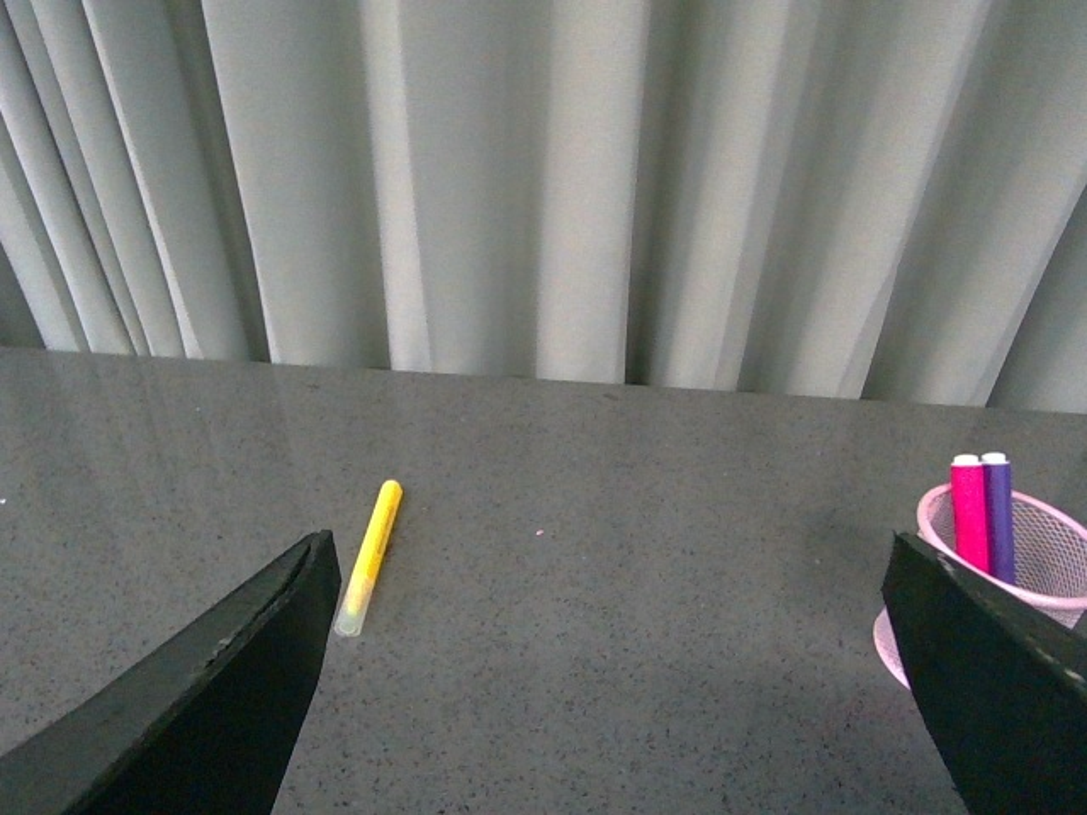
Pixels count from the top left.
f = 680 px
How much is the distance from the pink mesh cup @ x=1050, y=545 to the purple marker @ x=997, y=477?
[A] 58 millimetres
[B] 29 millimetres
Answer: [A] 58 millimetres
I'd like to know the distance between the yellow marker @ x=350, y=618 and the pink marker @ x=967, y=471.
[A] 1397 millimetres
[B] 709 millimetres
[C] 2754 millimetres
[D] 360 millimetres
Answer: [D] 360 millimetres
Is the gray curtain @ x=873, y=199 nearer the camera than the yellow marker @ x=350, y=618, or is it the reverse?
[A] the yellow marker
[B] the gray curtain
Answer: [A] the yellow marker
